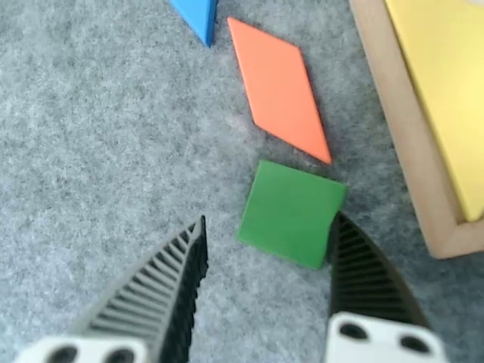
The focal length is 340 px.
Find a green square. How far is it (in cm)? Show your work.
Position in the image: (291, 213)
Edge pixels: (280, 256), (305, 172)
Apparent span = sqrt((305 - 280)**2 + (256 - 172)**2) = 88 px
Physical span ~ 3.5 cm
Distance = focal length * physical span / apparent span = 340 * 3.5 / 88 = 13.5 cm
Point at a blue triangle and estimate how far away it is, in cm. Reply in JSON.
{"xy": [195, 14], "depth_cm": 15.0}
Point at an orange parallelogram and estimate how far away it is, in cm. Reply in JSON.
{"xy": [280, 88], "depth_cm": 13.8}
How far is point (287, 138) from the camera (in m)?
0.14
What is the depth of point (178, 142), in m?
0.16
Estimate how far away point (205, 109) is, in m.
0.16
